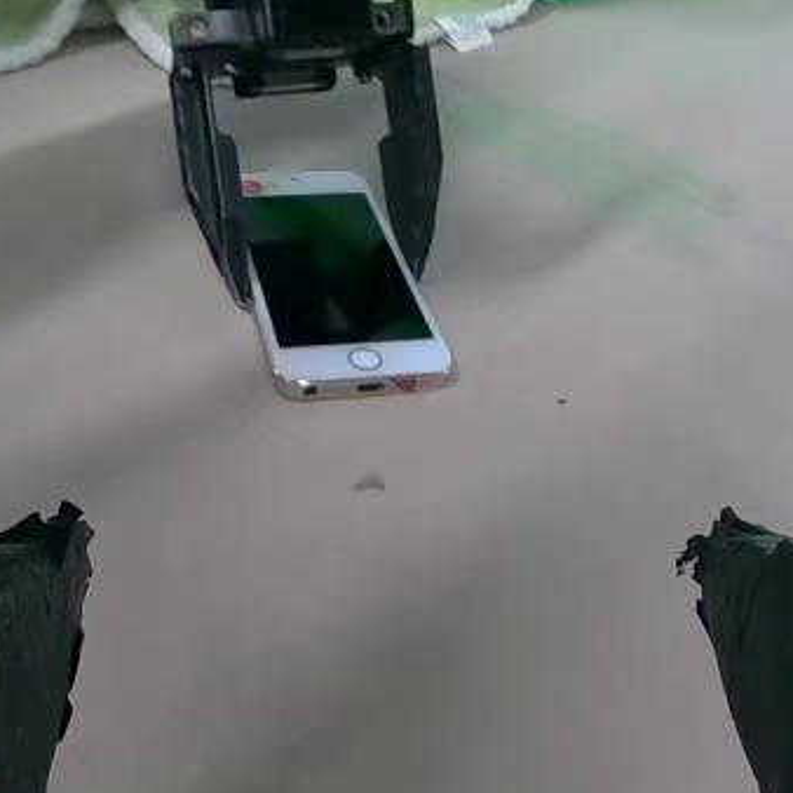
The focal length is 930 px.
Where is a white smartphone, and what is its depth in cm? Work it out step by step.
Pixel: (348, 329)
Opposite edges: (254, 291), (411, 275)
Size in the image = sqrt((411 - 254)**2 + (291 - 275)**2) = 158 px
Real size ~ 5.1 cm
Depth = focal length * real size / size in the image = 930 * 5.1 / 158 = 30.0 cm
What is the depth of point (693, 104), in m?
0.384
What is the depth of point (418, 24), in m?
0.400
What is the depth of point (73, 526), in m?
0.098
